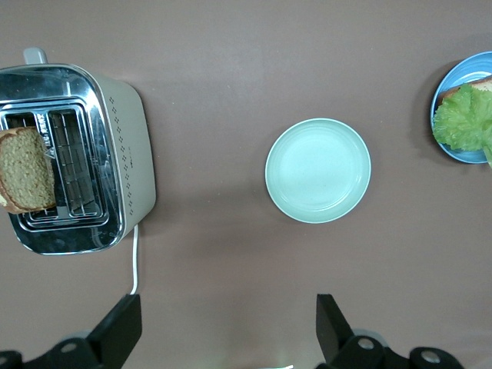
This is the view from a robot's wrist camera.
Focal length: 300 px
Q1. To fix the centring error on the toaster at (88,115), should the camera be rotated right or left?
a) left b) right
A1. a

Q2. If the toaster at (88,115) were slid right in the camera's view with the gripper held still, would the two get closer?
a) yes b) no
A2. a

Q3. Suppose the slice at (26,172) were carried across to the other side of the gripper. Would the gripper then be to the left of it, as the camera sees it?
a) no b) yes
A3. b

